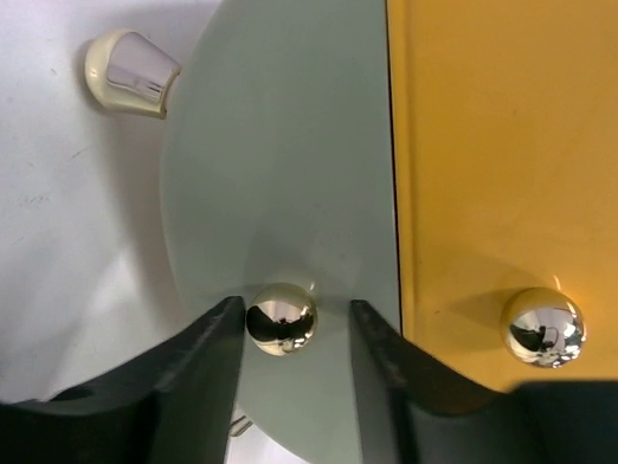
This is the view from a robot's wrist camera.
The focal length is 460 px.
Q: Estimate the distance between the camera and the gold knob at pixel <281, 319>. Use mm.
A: Depth: 140mm.
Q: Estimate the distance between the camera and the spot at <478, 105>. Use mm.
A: Depth: 116mm.
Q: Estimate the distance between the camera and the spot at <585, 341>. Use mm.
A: Depth: 146mm.
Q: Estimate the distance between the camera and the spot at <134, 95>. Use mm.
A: Depth: 146mm.
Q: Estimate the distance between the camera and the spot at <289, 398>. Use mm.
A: Depth: 170mm.
